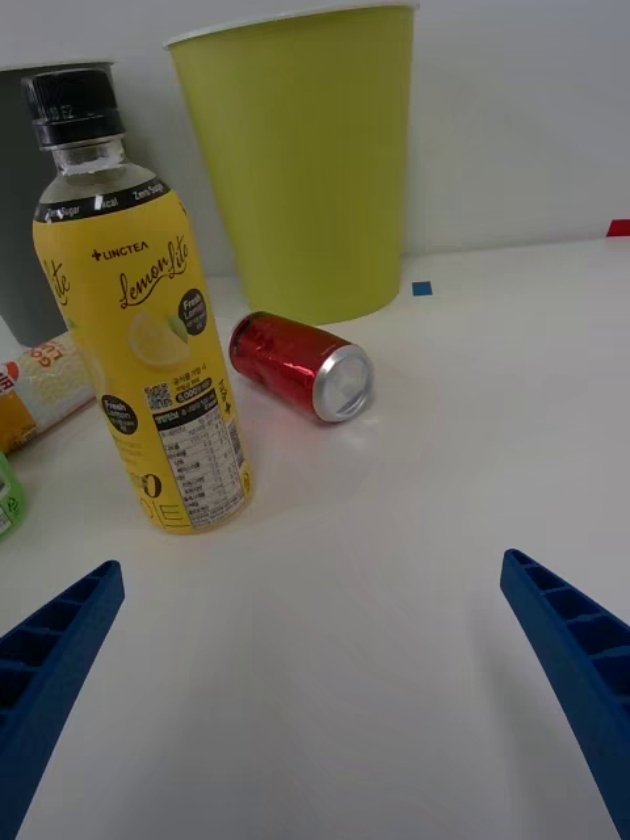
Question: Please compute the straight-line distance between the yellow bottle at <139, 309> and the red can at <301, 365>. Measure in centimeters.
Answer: approx. 13.9 centimeters

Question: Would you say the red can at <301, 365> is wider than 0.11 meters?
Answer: no

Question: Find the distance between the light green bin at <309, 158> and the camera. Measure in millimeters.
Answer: approx. 390 millimeters

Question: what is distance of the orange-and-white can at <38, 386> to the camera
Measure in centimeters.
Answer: approx. 35.6 centimeters

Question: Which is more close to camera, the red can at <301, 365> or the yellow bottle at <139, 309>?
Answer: the yellow bottle

